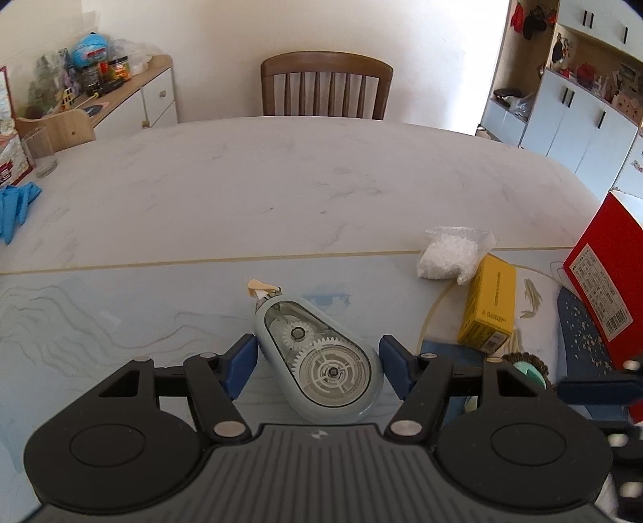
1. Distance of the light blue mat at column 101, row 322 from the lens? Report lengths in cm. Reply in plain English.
In this image, the depth of the light blue mat at column 101, row 322 is roughly 18.4 cm.
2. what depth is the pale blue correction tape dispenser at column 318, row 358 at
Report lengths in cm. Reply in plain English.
In this image, the depth of the pale blue correction tape dispenser at column 318, row 358 is roughly 14.1 cm.
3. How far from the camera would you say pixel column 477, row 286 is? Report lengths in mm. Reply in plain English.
The estimated depth of pixel column 477, row 286 from the camera is 198 mm.
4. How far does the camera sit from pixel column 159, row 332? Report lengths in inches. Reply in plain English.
Looking through the camera, pixel column 159, row 332 is about 7.3 in away.
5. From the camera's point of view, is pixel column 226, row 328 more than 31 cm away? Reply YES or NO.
NO
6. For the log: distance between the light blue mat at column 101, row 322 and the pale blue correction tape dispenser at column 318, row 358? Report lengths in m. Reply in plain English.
The pale blue correction tape dispenser at column 318, row 358 lies at a distance from the light blue mat at column 101, row 322 of about 0.172 m.
